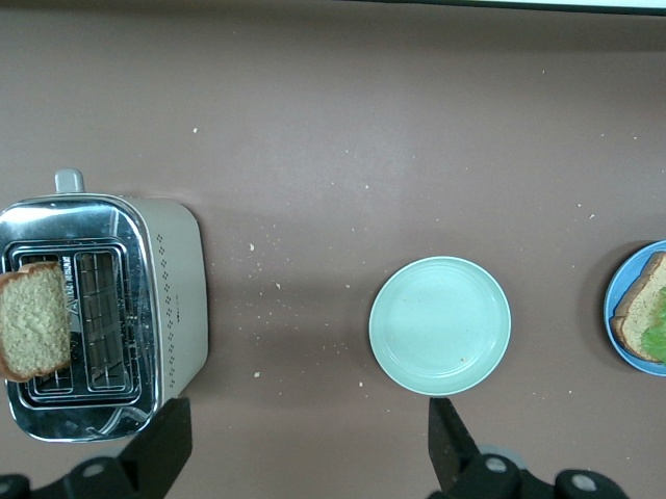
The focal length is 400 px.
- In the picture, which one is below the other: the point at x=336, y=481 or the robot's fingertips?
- The point at x=336, y=481
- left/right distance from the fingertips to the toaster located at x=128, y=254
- 18.9 centimeters left
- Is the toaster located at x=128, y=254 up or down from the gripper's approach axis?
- Up
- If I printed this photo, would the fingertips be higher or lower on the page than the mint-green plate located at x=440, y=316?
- Lower
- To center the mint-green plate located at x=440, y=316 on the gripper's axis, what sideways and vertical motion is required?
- 15.8 centimeters right, 6.3 centimeters down
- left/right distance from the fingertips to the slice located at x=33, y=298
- 27.2 centimeters left
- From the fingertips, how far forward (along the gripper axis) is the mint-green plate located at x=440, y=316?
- 40.7 centimeters
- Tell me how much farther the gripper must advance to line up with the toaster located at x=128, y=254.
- 22.3 centimeters
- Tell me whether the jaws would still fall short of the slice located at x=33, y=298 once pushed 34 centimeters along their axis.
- No
